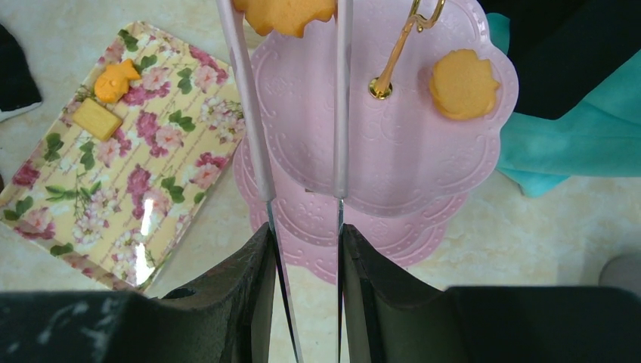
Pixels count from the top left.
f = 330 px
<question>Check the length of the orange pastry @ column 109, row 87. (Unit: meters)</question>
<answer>around 0.061 meters</answer>
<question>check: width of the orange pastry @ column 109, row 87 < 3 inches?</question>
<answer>Yep</answer>
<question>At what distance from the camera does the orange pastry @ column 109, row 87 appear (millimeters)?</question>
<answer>Approximately 398 millimeters.</answer>
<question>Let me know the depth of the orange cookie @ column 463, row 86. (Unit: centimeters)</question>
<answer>Its depth is about 18.3 centimeters.</answer>
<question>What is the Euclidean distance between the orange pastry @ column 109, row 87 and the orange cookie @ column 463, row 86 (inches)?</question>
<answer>The distance is about 16.0 inches.</answer>
